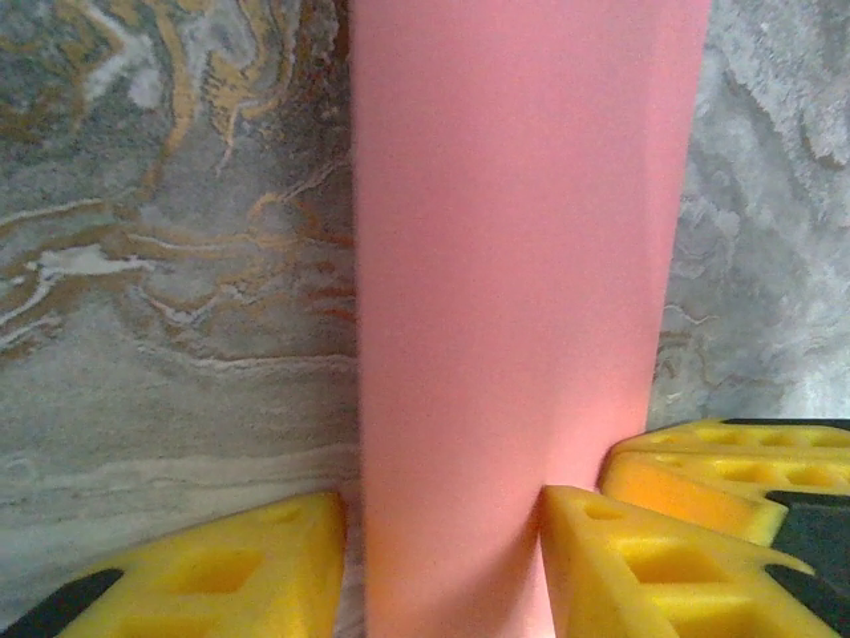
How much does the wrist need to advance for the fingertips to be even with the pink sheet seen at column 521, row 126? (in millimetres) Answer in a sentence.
Depth-wise, along the approach, the pink sheet seen at column 521, row 126 lies in front of the fingers by 20mm.
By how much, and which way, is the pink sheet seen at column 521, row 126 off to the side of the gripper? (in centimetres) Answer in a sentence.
The side offset from the fingertips to the pink sheet seen at column 521, row 126 works out to 1.3cm to the right.
